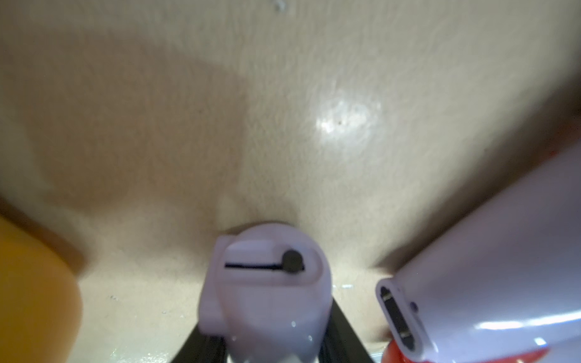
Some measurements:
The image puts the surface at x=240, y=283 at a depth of 6.5 cm.
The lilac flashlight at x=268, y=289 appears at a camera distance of 6.4 cm.
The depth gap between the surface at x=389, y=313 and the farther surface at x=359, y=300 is 2.7 cm.
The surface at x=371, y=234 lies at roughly 8.3 cm from the camera.
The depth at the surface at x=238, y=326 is 6.1 cm.
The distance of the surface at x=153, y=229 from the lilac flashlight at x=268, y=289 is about 4.1 cm.
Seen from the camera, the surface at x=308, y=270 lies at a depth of 6.9 cm.
